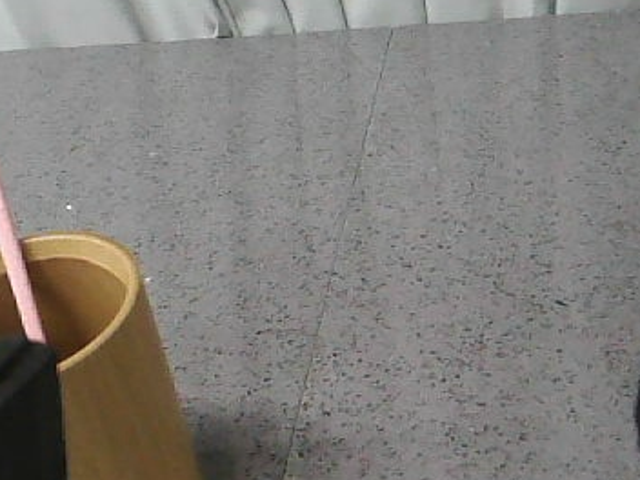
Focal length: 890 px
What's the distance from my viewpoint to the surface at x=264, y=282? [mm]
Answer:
Roughly 512 mm.
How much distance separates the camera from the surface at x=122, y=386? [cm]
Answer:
Roughly 29.9 cm.
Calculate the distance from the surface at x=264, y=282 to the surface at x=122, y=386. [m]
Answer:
Roughly 0.217 m.
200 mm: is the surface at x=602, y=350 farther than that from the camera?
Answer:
Yes.
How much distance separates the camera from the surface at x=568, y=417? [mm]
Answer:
Roughly 405 mm.
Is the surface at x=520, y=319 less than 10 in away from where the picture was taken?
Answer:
No.
